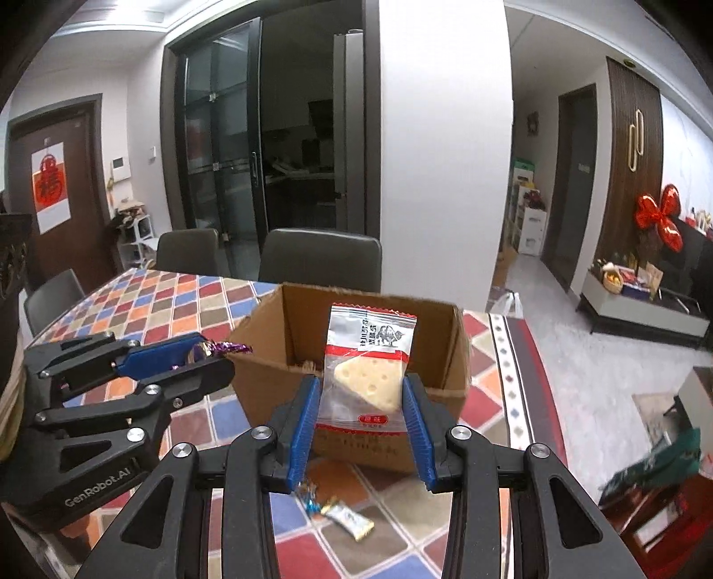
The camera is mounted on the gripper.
Looking through the camera, the cheese-shaped biscuit at [368, 365] is about five inches away.
The estimated depth of point [215, 199] from the camera is sixty-two inches.
Point [133, 311] sits twenty-three inches from the camera.
Seen from the camera, point [388, 337] lies at a depth of five inches.
Depth comparison of point [172, 220] and point [396, 386]: the farther is point [172, 220].
The distance between the lens and point [394, 162] is forty-four inches.
The estimated depth of point [562, 407] from the camera is forty-three inches.
